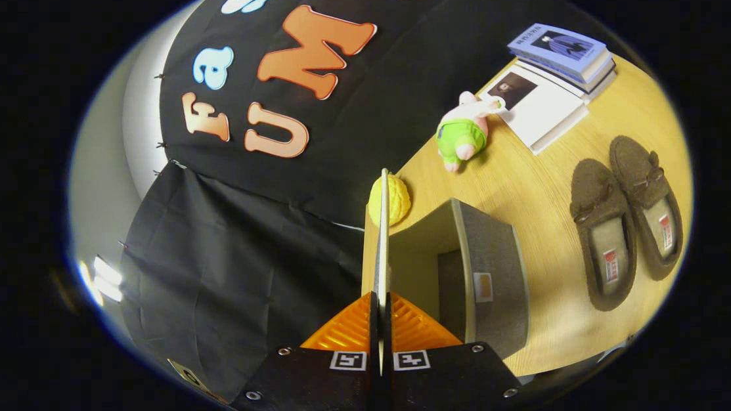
Out of the grey storage box at (x=489, y=268) and the larger white book at (x=542, y=106), the one further from the camera is the larger white book.
The green shirt at (x=464, y=134) sits 377 mm from the camera.
From the viewpoint of this photo, the yellow ribbed toy at (x=395, y=198) is 605 mm away.
The depth gap between the point at (x=447, y=253) and the farther point at (x=254, y=103) is 251 mm.
